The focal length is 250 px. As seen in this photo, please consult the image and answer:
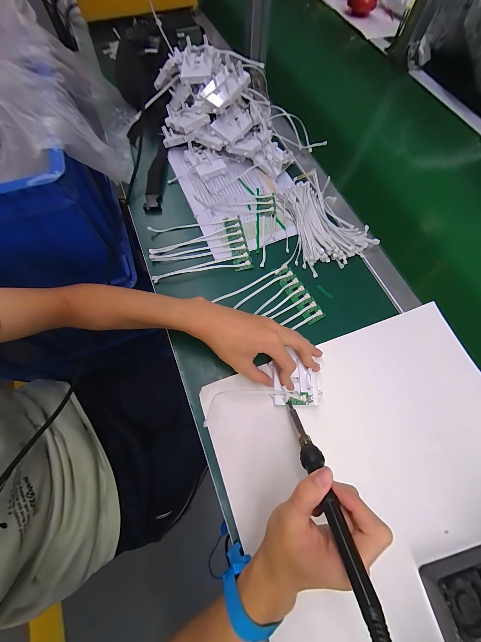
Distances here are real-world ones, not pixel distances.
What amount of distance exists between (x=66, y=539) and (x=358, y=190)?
49.75 inches

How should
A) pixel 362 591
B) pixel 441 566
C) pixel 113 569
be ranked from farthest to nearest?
pixel 113 569
pixel 441 566
pixel 362 591

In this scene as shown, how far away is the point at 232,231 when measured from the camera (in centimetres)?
43.0

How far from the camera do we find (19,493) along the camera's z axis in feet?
0.957

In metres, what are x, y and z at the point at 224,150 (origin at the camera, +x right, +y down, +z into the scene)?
(-0.032, -0.330, 0.478)

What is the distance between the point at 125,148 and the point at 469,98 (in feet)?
3.084

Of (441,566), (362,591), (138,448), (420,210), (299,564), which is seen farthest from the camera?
(420,210)

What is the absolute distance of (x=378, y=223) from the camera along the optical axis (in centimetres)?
105.3

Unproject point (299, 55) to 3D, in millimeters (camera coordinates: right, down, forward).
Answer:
(204, -911, 843)

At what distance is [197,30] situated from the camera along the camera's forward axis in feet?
2.117

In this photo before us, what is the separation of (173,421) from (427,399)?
16.79 inches

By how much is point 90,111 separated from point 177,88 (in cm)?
17.8

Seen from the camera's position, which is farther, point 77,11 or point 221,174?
point 77,11

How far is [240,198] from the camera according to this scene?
1.516 ft

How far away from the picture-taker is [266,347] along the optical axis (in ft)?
0.943

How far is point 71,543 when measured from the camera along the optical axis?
34.3 centimetres

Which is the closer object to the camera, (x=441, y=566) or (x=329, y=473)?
(x=329, y=473)

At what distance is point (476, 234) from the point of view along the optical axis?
2.906ft

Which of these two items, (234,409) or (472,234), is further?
(472,234)

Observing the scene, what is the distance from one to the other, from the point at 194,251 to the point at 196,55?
0.374 meters

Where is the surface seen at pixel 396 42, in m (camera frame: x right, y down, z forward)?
(0.395, -0.704, 0.620)

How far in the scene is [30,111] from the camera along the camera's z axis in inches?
13.32

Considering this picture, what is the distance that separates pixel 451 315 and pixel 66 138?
4.593 feet
